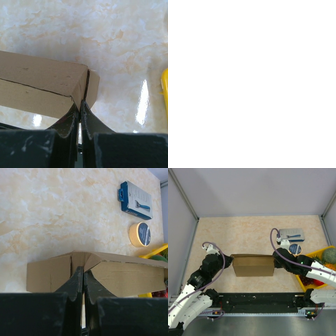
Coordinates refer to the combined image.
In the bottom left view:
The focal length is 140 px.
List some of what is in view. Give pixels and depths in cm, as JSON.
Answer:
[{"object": "box", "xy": [47, 276], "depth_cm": 21.0}]

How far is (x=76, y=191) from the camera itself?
1.353 ft

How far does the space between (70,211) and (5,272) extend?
23.3 centimetres

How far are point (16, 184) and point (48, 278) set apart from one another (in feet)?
0.78

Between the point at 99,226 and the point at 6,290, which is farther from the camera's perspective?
the point at 99,226

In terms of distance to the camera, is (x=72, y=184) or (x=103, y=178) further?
(x=103, y=178)

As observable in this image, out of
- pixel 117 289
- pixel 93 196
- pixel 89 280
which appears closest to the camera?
pixel 89 280

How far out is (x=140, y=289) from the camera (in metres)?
0.26

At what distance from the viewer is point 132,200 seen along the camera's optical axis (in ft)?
1.77

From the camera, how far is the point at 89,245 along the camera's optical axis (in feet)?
1.39

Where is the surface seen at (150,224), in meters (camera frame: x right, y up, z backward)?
(0.333, 0.139, -0.682)

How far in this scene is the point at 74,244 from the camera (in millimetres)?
390

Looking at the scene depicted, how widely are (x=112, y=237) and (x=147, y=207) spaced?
253 millimetres

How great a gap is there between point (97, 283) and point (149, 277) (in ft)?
0.74

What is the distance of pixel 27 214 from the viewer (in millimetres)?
316

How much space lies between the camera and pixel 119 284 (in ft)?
0.75

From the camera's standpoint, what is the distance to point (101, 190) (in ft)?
1.57

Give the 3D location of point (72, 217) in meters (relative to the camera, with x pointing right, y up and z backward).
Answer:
(-0.033, 0.099, -0.394)
